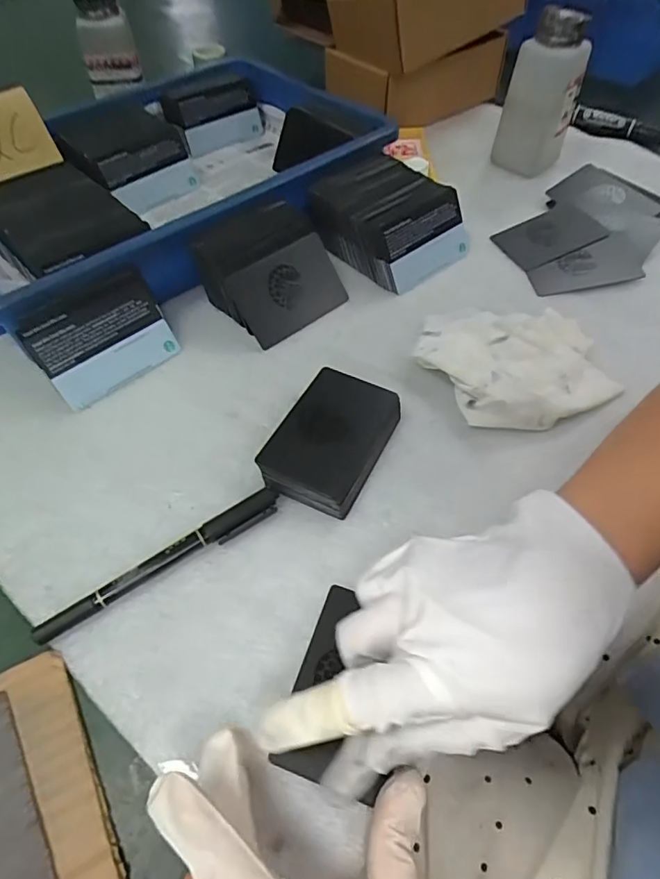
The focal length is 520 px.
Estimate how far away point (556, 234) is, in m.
0.448
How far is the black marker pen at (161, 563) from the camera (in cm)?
28.0
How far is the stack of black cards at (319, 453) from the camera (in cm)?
32.1
